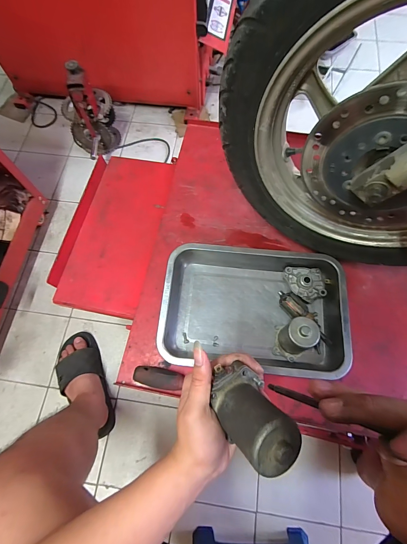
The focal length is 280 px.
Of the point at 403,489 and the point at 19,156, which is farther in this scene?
the point at 19,156

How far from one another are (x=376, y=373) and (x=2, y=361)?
3.115 feet

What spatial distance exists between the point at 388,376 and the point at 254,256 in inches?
12.01

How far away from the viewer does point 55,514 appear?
11.62 inches

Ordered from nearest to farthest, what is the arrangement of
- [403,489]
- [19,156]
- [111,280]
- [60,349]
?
[403,489]
[111,280]
[60,349]
[19,156]

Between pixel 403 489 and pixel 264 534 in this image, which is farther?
pixel 264 534

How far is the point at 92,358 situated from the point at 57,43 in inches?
43.35

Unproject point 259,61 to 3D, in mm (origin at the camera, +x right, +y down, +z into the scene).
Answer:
(63, -233, 308)

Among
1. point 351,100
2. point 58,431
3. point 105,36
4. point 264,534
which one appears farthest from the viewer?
point 105,36

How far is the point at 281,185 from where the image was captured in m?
0.45

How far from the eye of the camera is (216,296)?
51.6cm

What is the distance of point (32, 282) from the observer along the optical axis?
88.9 cm

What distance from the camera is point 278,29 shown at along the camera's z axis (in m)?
0.28

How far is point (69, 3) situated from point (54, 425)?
1.21m

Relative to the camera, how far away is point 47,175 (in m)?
1.02

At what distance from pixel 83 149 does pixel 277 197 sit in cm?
91.2

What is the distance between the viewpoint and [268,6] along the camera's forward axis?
0.27 metres

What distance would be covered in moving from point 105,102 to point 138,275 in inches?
30.39

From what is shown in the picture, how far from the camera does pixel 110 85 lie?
1095 mm

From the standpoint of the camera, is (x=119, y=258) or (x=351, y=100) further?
(x=119, y=258)

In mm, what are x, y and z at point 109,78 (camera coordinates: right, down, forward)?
(-366, -754, 1082)

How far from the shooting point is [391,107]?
0.27 meters

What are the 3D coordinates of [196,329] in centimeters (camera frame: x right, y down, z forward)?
(-1.3, 10.3, 49.3)
